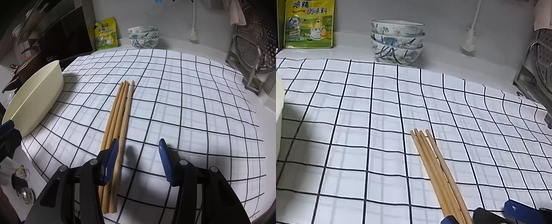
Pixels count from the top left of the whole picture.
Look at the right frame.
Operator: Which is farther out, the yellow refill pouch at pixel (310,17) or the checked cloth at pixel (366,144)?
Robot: The yellow refill pouch
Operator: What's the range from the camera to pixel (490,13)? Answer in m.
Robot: Approx. 0.569 metres
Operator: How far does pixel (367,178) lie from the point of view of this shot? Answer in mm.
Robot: Approx. 236 millimetres
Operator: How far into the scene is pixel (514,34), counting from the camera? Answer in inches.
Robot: Approx. 23.8 inches
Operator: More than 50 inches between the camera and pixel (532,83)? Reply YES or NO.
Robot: NO
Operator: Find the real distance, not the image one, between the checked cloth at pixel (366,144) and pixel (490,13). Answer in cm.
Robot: Approx. 50.9 centimetres
